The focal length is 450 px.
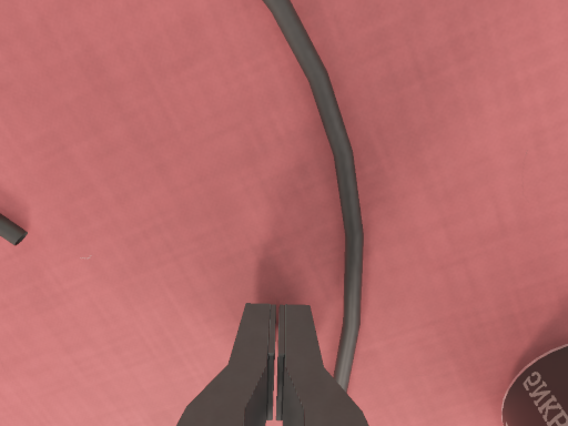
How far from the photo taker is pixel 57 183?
0.439 ft

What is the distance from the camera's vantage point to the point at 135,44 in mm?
118

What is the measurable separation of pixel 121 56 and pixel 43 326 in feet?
0.315

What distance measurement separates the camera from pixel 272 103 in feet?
0.397

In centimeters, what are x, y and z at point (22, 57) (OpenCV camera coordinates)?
(-7.1, -4.2, 12.1)

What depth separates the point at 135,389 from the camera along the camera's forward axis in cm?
16.1

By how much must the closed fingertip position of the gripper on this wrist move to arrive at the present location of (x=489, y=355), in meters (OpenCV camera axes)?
(0.069, 0.008, 0.003)

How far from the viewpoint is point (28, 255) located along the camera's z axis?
0.143 metres

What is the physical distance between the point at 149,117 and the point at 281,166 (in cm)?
3.9

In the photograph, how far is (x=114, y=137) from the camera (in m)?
0.127

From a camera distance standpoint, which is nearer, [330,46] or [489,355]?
[330,46]

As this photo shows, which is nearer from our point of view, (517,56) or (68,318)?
(517,56)

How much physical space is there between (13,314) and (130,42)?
0.101 meters

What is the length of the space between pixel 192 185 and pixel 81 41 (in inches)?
1.88

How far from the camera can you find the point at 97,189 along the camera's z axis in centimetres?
13.3

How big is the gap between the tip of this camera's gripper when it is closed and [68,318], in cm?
7.2

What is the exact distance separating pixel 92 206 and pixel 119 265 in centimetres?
2.1

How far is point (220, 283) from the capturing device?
0.142 meters

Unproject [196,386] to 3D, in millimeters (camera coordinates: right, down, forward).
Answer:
(-31, 61, 158)

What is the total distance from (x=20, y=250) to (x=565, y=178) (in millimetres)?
164

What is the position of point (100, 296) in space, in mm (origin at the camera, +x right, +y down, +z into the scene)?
(-60, 28, 147)

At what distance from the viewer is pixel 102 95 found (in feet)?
0.405

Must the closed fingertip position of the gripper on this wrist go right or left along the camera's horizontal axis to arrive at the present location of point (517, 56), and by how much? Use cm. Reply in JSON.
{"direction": "right", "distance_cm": 6.1}
